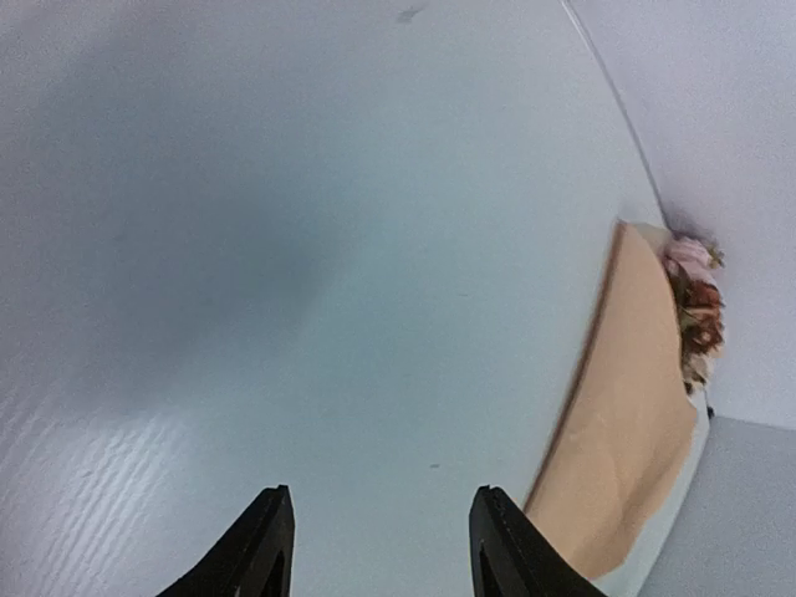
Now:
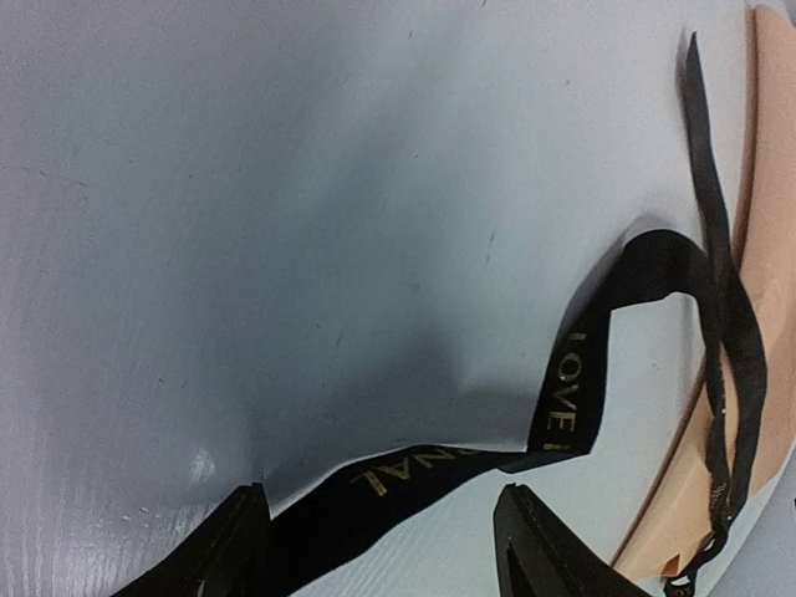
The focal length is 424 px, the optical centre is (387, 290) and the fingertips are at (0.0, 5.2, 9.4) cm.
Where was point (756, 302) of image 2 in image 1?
[580, 430]
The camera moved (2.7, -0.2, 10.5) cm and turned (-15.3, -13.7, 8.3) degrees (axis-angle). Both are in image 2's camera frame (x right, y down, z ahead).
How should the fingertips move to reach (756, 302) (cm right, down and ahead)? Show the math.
In image 1: (580, 430)
Lens distortion: too large to triangulate
Depth ≈ 16.3 cm
Right of the camera ≈ 19.3 cm
Down from the camera ≈ 0.6 cm
Offset = (right, down, depth) − fingertips = (19.3, 0.6, 16.3) − (0.0, 5.2, 9.4) = (19.3, -4.6, 6.9) cm
Would the fingertips close on that exact spot? no
